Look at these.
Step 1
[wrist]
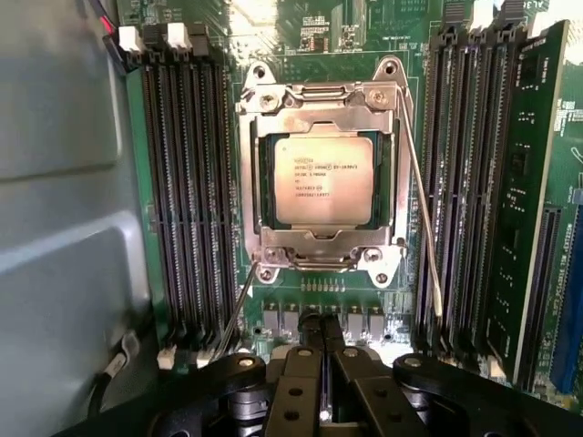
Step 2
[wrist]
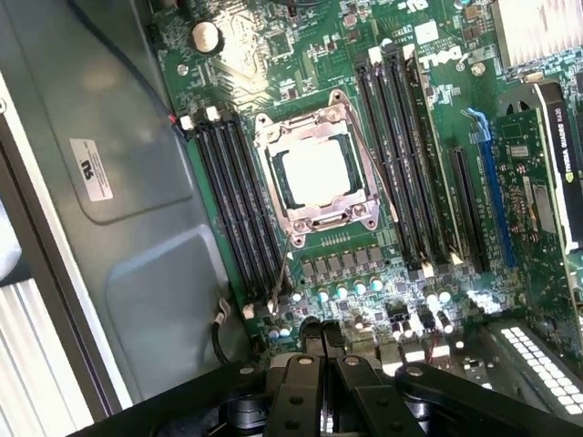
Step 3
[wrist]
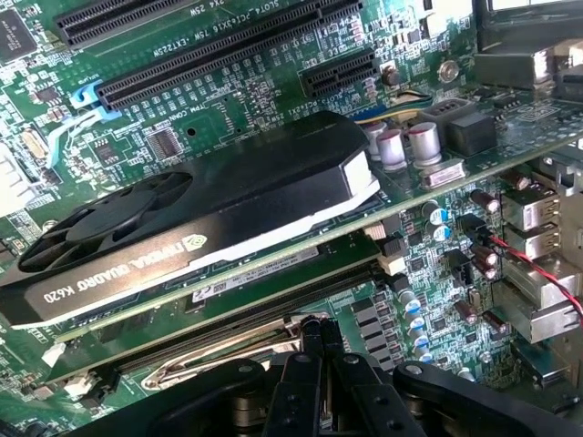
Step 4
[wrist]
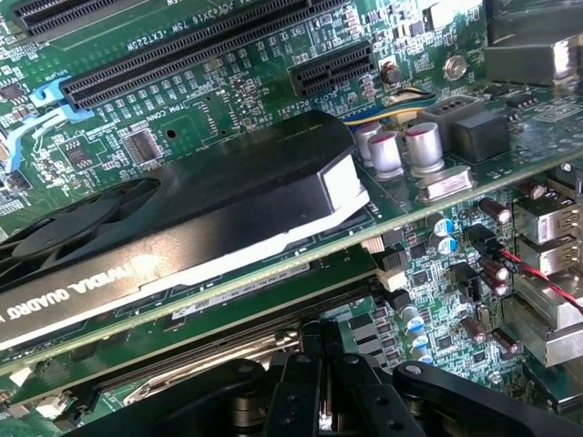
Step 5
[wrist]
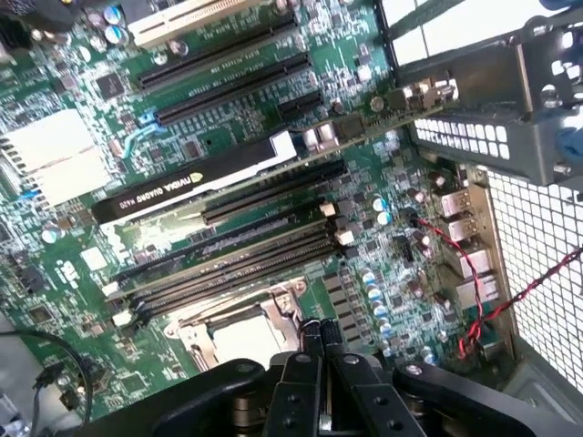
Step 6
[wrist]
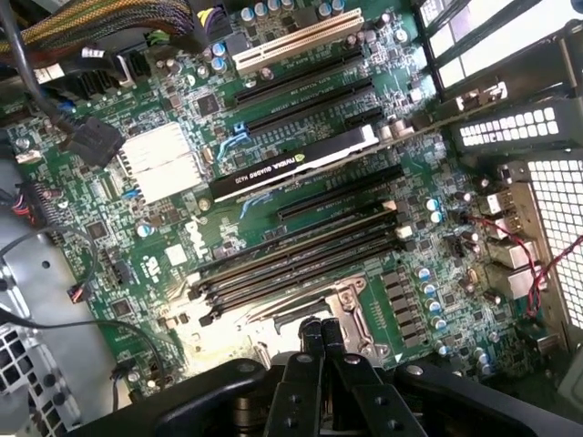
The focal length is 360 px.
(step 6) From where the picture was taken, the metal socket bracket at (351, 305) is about 256 millimetres away.
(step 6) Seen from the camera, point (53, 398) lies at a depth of 275 millimetres.
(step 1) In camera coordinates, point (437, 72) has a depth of 147 millimetres.
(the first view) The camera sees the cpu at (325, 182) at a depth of 156 millimetres.
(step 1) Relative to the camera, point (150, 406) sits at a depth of 80 millimetres.
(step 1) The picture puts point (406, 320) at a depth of 176 millimetres.
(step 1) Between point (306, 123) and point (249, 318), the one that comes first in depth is point (306, 123).
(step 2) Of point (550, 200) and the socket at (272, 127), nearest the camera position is point (550, 200).
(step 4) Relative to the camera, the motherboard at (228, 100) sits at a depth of 117 millimetres.
